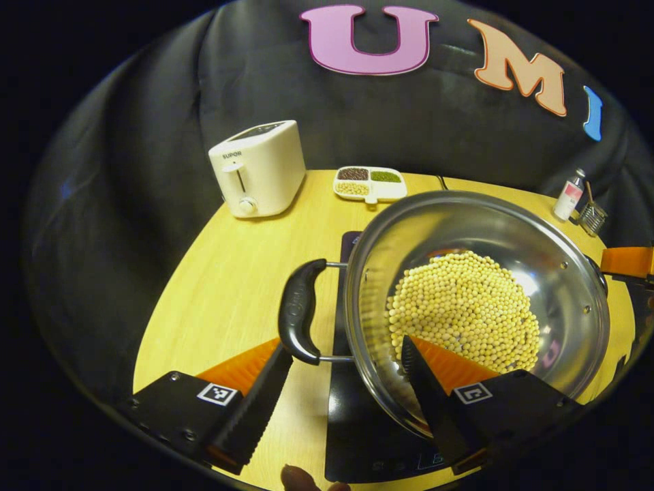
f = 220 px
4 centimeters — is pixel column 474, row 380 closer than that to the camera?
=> no
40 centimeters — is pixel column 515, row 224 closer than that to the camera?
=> yes
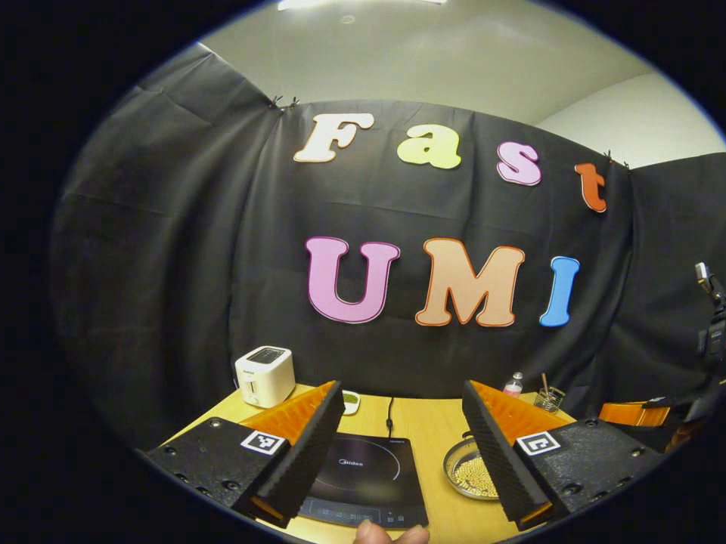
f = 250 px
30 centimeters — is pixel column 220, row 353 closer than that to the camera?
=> no
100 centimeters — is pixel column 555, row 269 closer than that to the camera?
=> yes
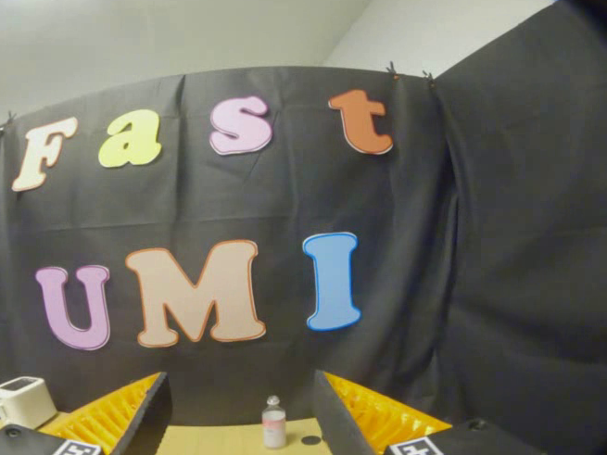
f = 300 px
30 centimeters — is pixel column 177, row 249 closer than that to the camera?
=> no
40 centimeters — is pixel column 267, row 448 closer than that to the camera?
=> no
